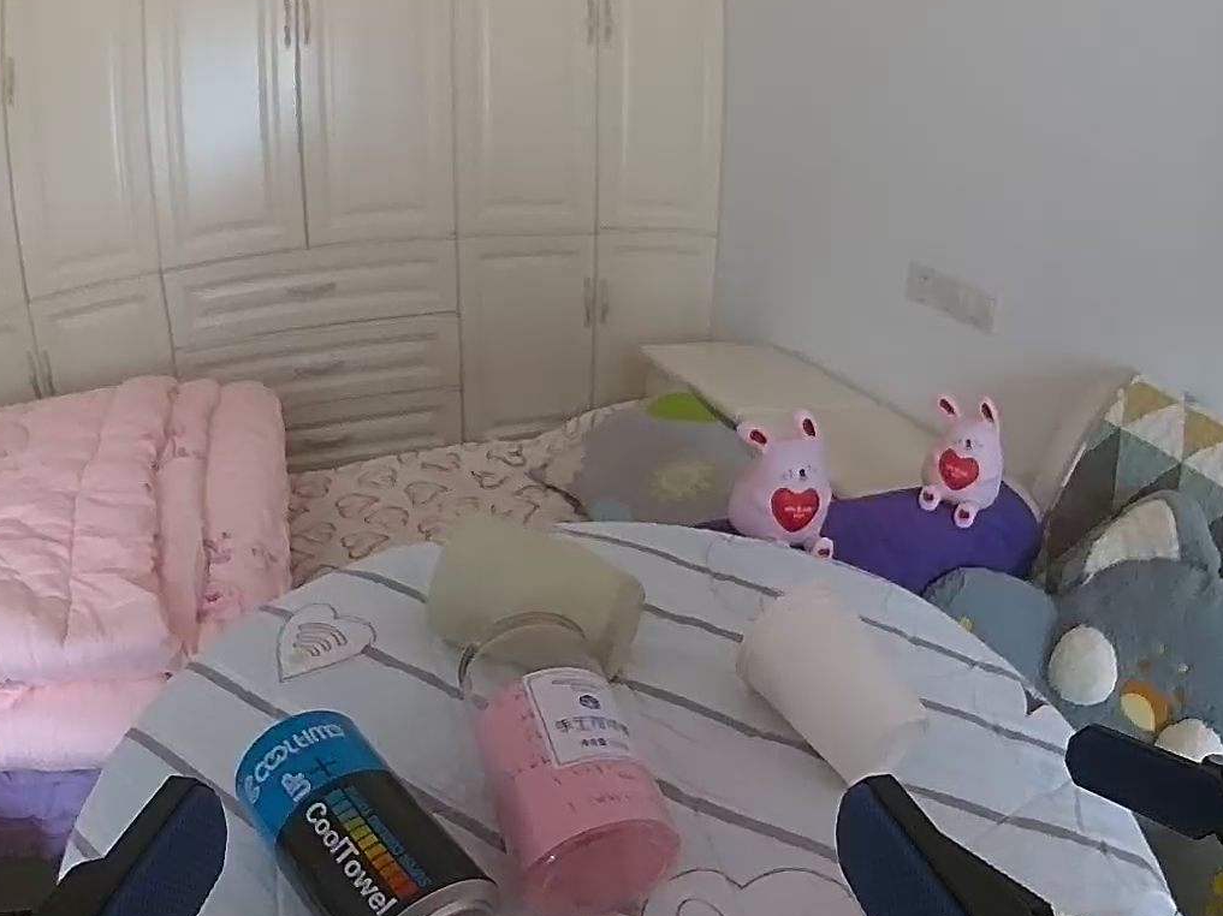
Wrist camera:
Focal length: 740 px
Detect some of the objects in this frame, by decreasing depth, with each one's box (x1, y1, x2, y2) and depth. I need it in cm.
1. gray pillow: [540, 393, 749, 527], 129.8 cm
2. purple pillow: [824, 483, 1041, 595], 82.7 cm
3. pink rabbit toy: [919, 395, 1003, 529], 82.6 cm
4. pink rabbit toy: [728, 410, 833, 558], 74.5 cm
5. white cup: [737, 582, 928, 785], 34.2 cm

